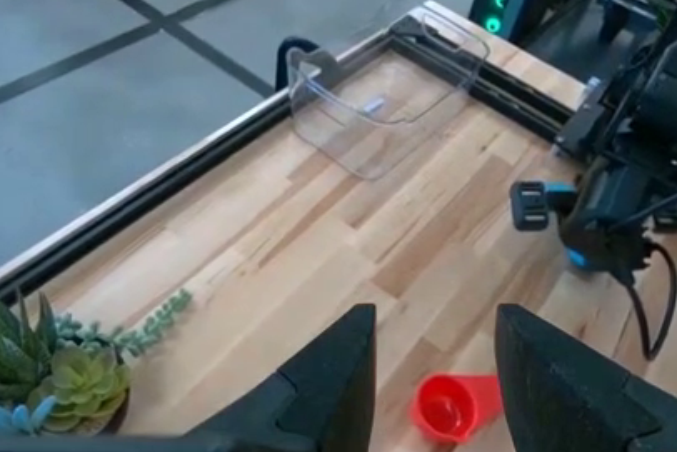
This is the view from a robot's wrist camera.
For a viewer looking at a mirror reflection of this photo, which item sits on the right-hand side, the plant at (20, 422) or the red cup?
1. the plant
2. the red cup
-> 1
The arm nudges the plant directly toward the red cup. In which image direction does the plant move, right or left?
1. right
2. left
-> 1
